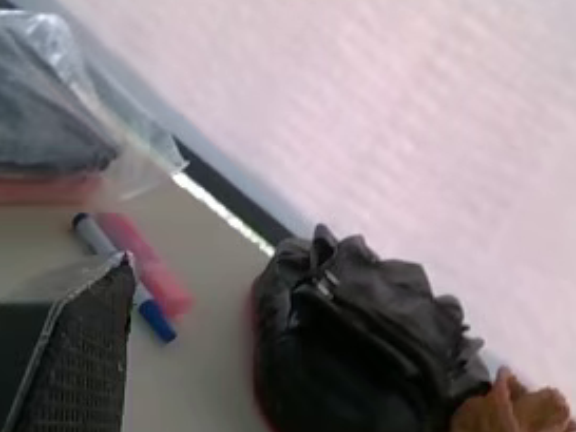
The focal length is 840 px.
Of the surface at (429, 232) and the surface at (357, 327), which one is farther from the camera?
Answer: The surface at (429, 232)
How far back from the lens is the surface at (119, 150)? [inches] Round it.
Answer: 25 inches
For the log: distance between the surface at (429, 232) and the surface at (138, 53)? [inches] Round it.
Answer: 17 inches
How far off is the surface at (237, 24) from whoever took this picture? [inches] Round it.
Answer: 37 inches
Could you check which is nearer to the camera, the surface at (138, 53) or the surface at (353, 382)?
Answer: The surface at (353, 382)
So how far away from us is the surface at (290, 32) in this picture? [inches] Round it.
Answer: 36 inches
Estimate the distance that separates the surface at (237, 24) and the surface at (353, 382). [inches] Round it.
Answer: 21 inches
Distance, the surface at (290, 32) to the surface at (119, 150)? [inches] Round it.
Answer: 13 inches
